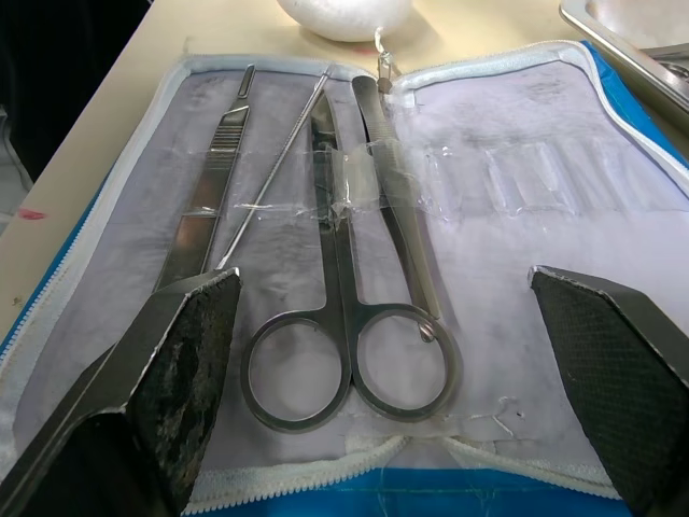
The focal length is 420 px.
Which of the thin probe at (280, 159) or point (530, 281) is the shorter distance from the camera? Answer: Point (530, 281).
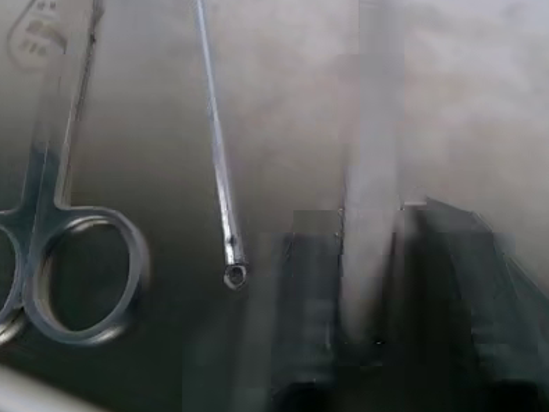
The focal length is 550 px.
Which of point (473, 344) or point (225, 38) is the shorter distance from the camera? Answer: Point (473, 344).
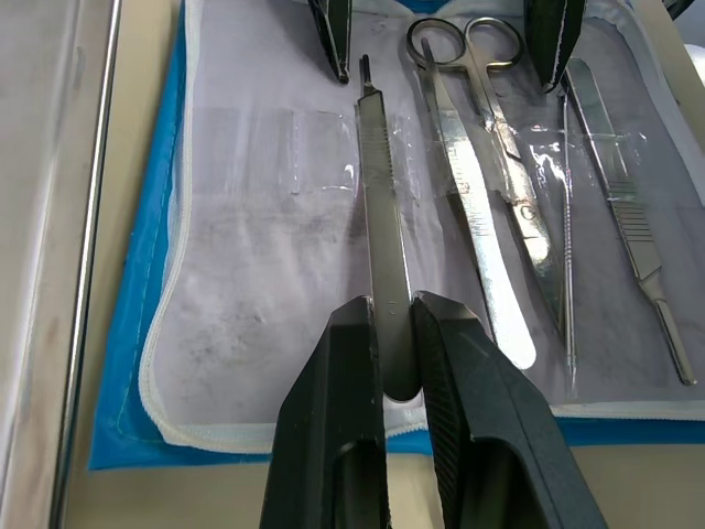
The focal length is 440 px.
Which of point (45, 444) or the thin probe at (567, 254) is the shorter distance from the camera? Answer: Point (45, 444).
